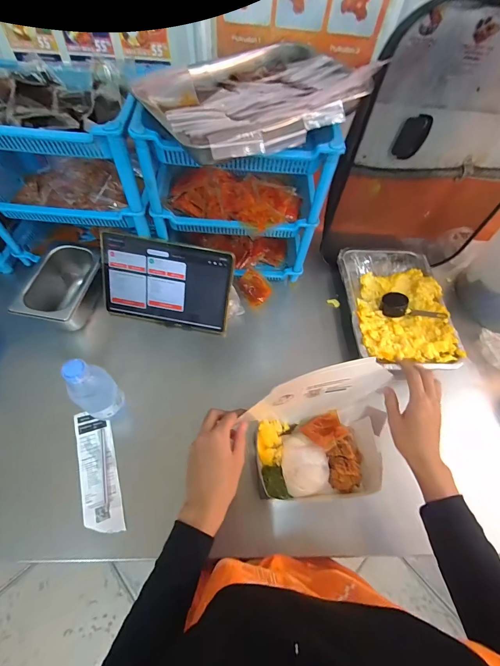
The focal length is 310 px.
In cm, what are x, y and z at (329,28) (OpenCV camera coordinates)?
(13.2, -50.8, 51.4)

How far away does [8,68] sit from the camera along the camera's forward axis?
0.498 meters

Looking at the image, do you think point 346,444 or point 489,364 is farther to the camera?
point 489,364

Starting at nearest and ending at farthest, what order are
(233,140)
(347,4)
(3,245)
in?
1. (233,140)
2. (347,4)
3. (3,245)

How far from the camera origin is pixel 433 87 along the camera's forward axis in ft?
1.869

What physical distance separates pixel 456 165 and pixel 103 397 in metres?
0.877

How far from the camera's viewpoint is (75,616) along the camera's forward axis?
1.020 m

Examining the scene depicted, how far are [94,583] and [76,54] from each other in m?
1.482

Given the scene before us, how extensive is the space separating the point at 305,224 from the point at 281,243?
0.669 feet

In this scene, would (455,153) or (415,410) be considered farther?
(455,153)

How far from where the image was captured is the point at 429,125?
2.046 ft

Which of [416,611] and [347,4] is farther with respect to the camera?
[416,611]

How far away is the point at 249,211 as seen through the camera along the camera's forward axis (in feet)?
1.888

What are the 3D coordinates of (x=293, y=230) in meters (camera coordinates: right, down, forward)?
(0.081, -0.189, 0.566)

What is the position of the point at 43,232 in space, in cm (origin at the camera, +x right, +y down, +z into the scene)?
(-46.3, -22.5, 69.2)

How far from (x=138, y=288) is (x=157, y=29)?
0.427 m

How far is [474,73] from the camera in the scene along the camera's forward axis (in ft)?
1.802

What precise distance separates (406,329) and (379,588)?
3.390 ft

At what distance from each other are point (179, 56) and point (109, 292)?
0.444 m

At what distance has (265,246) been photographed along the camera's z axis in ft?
2.409

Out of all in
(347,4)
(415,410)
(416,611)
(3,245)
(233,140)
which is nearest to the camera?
(233,140)

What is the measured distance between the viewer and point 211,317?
2.060 ft

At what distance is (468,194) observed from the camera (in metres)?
0.758
